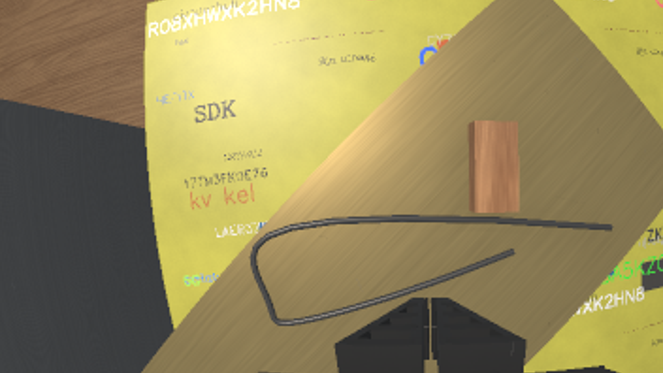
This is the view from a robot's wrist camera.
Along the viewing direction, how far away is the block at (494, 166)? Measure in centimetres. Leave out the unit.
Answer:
25.1
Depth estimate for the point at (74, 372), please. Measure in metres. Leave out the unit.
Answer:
0.522
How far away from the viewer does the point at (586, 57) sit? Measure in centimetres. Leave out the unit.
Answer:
26.0
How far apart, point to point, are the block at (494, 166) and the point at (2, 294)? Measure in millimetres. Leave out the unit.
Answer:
573
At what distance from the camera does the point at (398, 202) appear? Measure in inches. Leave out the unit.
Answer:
10.9
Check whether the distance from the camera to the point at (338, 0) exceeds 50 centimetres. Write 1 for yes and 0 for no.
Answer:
0
